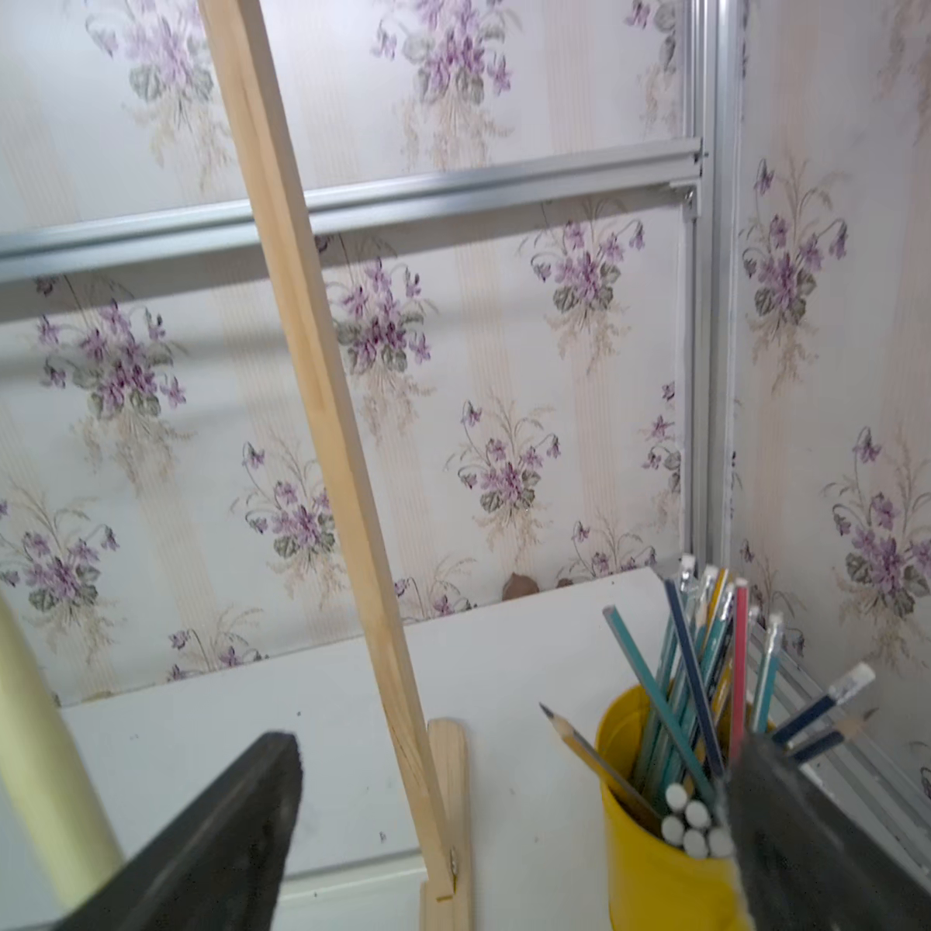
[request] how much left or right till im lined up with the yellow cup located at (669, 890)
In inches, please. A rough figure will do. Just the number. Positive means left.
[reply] -3
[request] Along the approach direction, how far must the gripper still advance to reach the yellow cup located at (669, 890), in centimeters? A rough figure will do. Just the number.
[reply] 6
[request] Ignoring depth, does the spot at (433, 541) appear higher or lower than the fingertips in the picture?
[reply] higher
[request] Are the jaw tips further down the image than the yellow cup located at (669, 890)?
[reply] no
